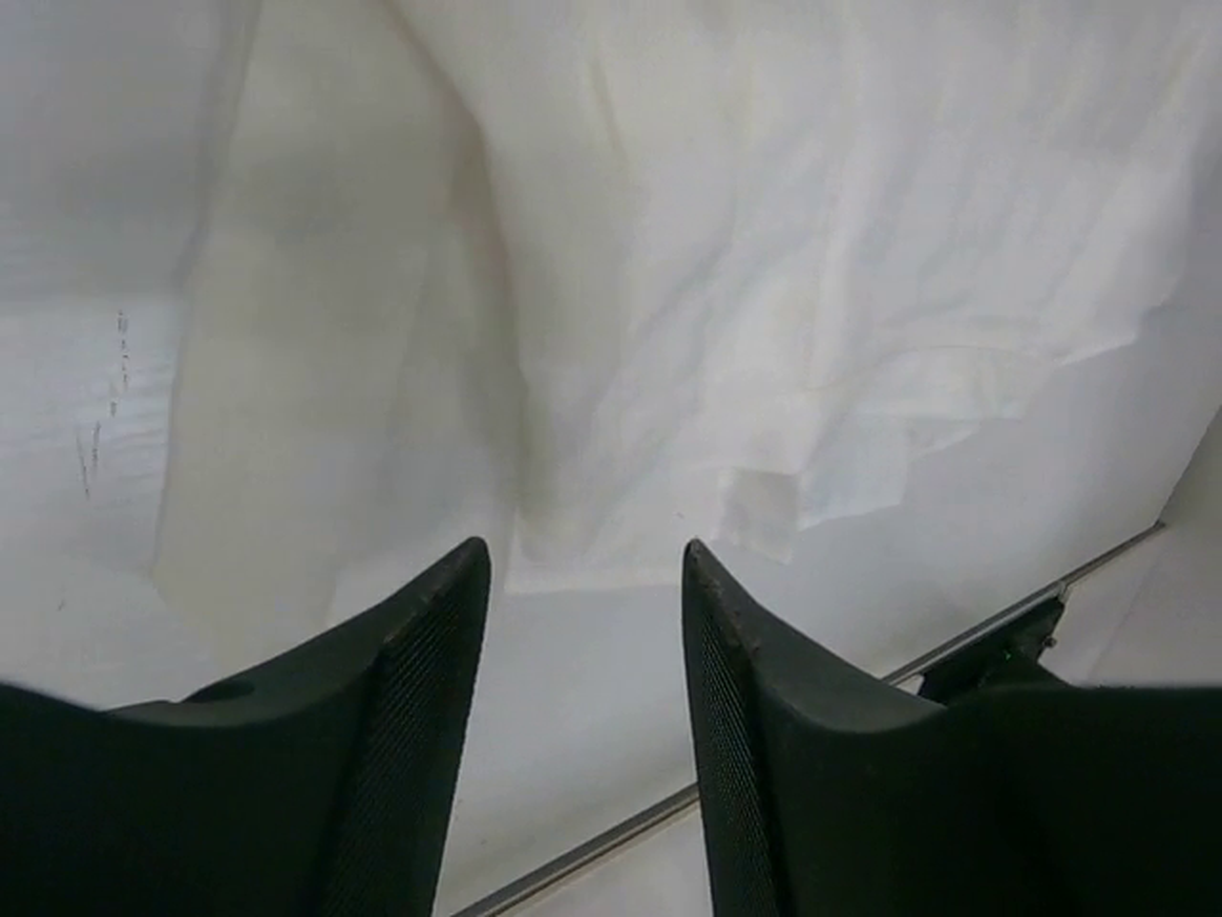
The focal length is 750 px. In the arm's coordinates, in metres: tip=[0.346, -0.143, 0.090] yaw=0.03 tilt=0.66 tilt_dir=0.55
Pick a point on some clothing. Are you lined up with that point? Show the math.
Clothing: at (802, 287)
Spot straight below the gripper: (420, 388)
Offset right in the picture: about 0.147 m
Offset up in the picture: about 0.002 m
Picture right, in the arm's axes = (cos(yaw), sin(yaw)) = (cos(0.03), sin(0.03)) = (1.000, 0.030)
Picture up, in the arm's axes = (-sin(yaw), cos(yaw)) = (-0.030, 1.000)
Move = offset right * picture right + offset up * picture up = 0.147 * (1.000, 0.030) + 0.002 * (-0.030, 1.000) = (0.147, 0.006) m
New position = tip + move = (0.346, -0.143) + (0.147, 0.006) = (0.493, -0.137) m
Length of the move = sqrt(0.147^2 + 0.006^2) = 0.147 m
Lined up (within 0.02 m)? 0.147 >= 0.02, so no
